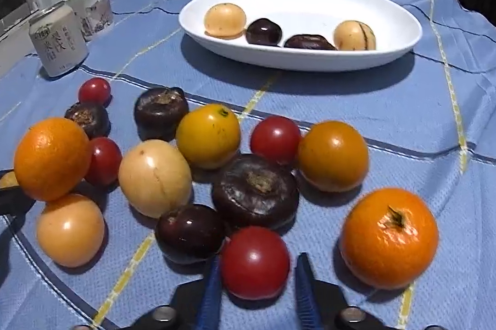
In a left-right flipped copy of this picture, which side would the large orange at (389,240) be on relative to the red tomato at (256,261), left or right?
Left.
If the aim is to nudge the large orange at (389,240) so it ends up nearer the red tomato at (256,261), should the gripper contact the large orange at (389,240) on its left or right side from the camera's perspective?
Right.
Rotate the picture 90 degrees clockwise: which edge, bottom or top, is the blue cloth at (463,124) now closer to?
Bottom.
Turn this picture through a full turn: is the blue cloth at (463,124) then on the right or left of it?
Right.
